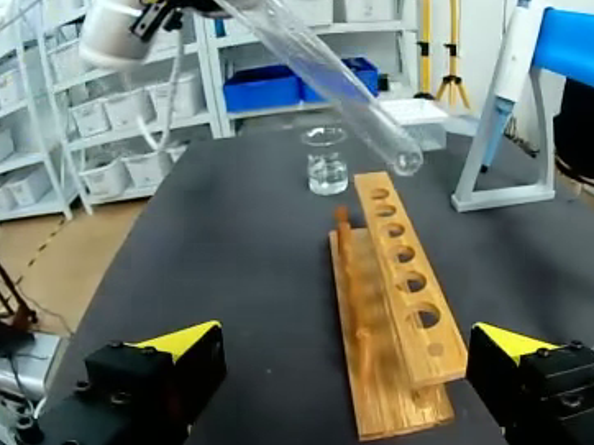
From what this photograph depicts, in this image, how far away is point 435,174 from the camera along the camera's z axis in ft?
1.667

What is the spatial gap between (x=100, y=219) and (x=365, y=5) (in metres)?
2.174

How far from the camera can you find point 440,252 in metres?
0.360

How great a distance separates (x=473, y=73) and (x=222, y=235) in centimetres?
244.3

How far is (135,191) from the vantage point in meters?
2.189

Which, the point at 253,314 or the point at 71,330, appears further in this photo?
the point at 71,330

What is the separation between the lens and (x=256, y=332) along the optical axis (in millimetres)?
310

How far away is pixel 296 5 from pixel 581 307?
1.744 m

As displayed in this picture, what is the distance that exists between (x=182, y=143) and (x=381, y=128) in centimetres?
219.0

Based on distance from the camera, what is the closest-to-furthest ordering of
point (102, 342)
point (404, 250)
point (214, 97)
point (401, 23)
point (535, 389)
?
1. point (535, 389)
2. point (404, 250)
3. point (102, 342)
4. point (401, 23)
5. point (214, 97)

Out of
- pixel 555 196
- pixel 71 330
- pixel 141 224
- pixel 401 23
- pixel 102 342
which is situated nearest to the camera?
pixel 102 342

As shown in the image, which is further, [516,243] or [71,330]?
[71,330]

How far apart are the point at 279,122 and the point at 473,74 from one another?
146.6 centimetres

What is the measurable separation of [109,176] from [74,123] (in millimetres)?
646

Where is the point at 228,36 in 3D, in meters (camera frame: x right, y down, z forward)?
(-0.399, -0.989, 1.665)

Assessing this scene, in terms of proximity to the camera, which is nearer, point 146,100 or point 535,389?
point 535,389

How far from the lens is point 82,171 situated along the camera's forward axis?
208.1 centimetres

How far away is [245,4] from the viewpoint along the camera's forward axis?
126 mm

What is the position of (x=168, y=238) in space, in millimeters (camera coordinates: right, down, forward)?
(-182, 24, 466)

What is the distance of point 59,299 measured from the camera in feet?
5.059

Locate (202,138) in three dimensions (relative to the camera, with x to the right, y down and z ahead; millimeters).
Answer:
(-633, -541, 2189)

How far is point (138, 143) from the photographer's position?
2241mm

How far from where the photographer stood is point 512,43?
0.262 m
